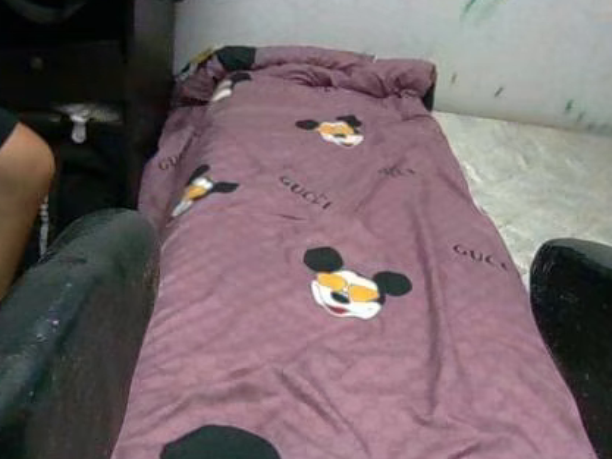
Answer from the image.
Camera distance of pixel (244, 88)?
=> 1273mm
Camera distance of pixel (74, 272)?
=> 74mm
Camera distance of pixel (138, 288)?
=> 92mm
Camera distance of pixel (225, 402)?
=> 576mm
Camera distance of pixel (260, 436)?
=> 546mm
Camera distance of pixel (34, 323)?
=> 65mm
